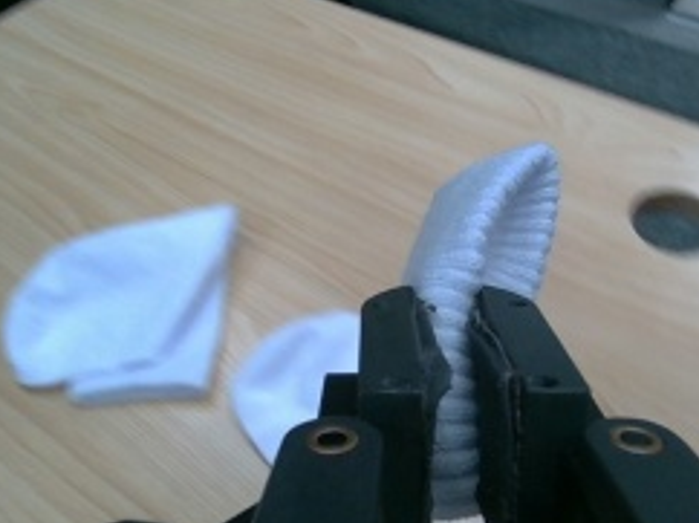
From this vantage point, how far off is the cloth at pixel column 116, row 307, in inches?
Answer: about 12.9 inches
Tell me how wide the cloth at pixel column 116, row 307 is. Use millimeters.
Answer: about 116 millimeters
